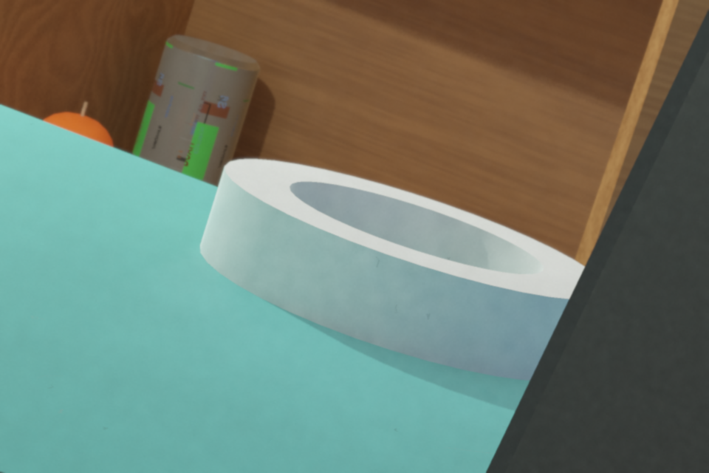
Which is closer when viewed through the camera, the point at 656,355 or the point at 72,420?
the point at 656,355

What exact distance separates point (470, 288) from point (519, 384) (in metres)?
0.03

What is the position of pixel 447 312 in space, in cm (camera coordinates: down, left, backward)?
(2.0, -2.4, -64.2)

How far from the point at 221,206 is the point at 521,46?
117.2 cm

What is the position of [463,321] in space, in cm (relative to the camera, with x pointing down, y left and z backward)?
(2.3, -2.9, -64.4)

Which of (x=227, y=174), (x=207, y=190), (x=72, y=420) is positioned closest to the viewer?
(x=72, y=420)

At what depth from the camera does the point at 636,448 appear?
37.6 centimetres

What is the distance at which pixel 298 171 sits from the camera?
72.4 centimetres

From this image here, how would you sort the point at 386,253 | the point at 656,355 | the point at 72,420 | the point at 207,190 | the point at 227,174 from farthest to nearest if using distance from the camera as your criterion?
the point at 207,190
the point at 227,174
the point at 386,253
the point at 72,420
the point at 656,355

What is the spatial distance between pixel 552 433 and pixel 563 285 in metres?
0.27

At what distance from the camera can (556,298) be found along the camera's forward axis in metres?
0.66

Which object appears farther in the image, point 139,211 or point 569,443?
point 139,211

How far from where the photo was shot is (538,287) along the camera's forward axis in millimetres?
662

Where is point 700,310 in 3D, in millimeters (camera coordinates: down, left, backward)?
(11, -53, -374)

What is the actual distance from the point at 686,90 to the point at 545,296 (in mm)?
246

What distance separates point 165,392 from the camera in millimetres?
533

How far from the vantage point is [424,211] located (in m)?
0.73

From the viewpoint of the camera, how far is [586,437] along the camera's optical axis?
39.4 centimetres

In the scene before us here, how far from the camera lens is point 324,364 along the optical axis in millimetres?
604

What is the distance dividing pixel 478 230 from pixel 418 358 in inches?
3.64

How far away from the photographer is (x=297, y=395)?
1.860 feet

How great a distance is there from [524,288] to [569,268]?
57 mm
